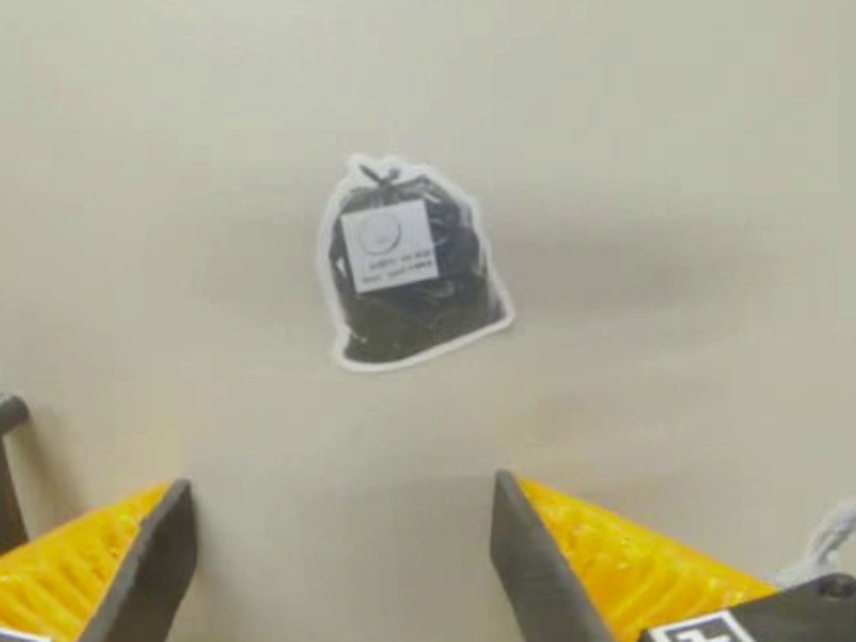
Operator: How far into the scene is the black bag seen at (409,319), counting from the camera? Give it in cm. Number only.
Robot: 15.3
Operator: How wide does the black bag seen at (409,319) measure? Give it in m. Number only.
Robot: 0.037
